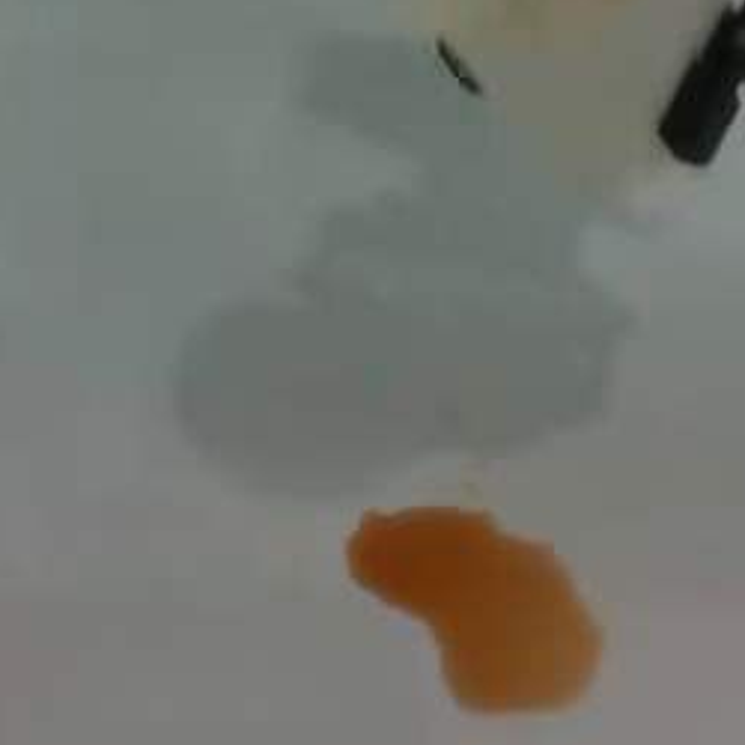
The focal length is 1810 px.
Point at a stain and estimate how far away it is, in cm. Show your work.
Position in the image: (496, 600)
Endpoints: (409, 510), (569, 703)
Size in pixels = √((569 - 409)² + (703 - 510)²) = 251 px
Physical size ≈ 6.2 cm
Distance = focal length · physical size / size in pixels = 1810 · 6.2 / 251 = 44.7 cm
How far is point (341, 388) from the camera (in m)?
0.492
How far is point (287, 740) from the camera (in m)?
0.402
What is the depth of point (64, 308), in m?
0.513
